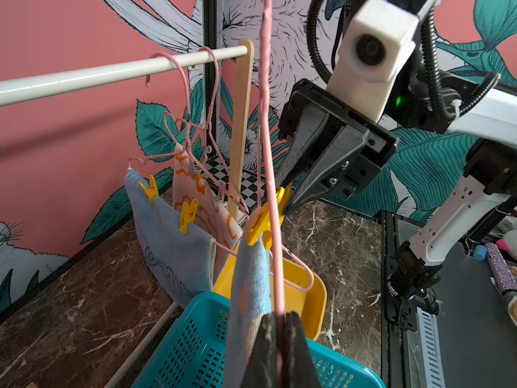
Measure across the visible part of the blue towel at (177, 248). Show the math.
Actual span ≈ 25.4 cm
Opposite edges: (126, 175), (207, 290)
Apparent span = √((207 - 126)² + (290 - 175)²) = 141 px
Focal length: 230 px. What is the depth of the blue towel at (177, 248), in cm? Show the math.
Depth = focal length · actual span / apparent span = 230 · 25.4 / 141 = 41.4 cm
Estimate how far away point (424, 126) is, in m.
0.258
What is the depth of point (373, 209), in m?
0.889
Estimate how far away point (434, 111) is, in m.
0.238
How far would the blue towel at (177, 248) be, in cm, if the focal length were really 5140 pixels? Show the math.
Depth = focal length · actual span / apparent span = 5140 · 25.4 / 141 = 925.9 cm
